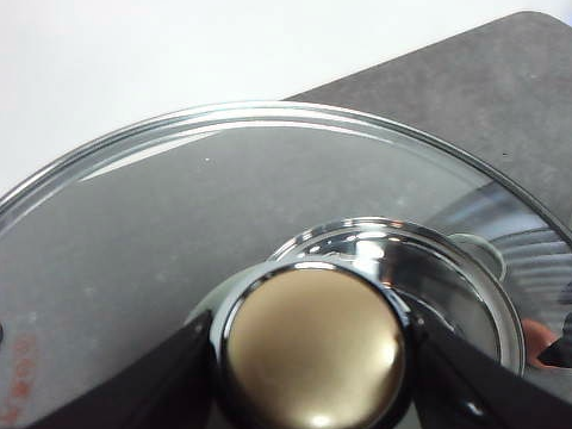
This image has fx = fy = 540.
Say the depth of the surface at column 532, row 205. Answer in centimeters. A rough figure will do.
21 centimeters
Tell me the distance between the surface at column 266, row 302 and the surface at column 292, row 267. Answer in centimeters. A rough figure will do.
1 centimeter
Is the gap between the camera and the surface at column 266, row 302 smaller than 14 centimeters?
Yes
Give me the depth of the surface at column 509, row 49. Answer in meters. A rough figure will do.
1.02 meters
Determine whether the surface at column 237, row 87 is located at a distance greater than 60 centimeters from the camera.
Yes
